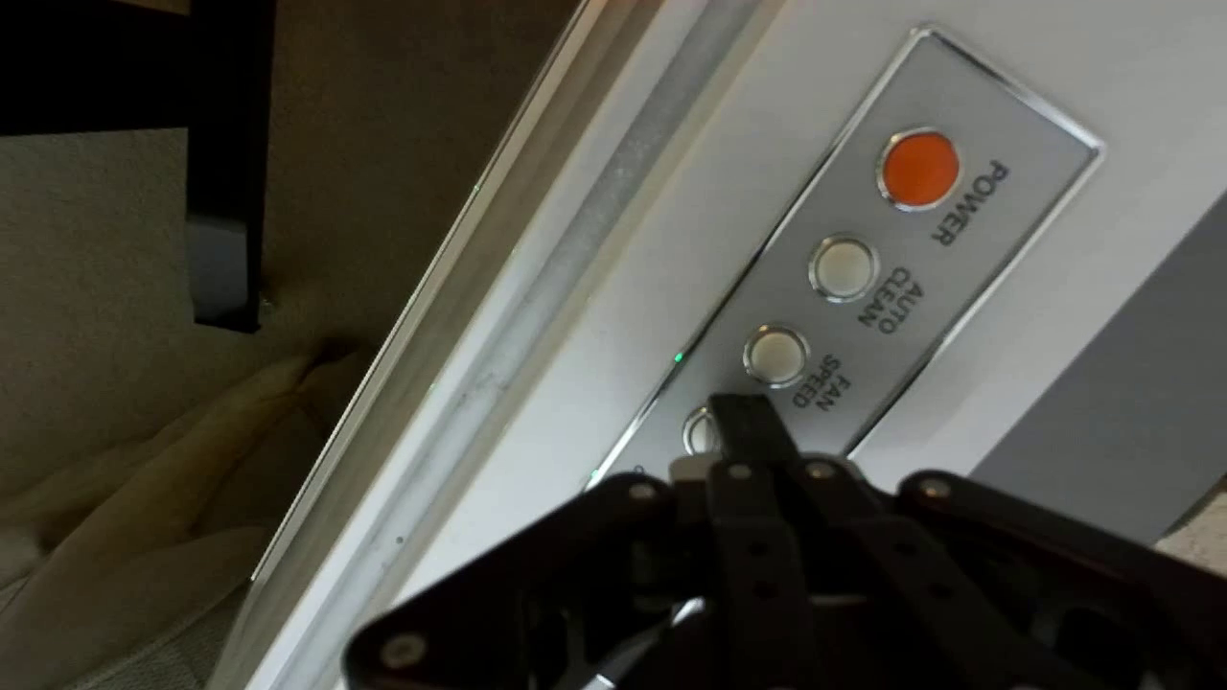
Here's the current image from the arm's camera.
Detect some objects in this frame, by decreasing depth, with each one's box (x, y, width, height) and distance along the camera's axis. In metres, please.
- black furniture leg: [187, 0, 88, 333], 0.779 m
- beige fabric: [0, 356, 366, 334], 0.630 m
- white range hood: [210, 0, 1017, 690], 0.172 m

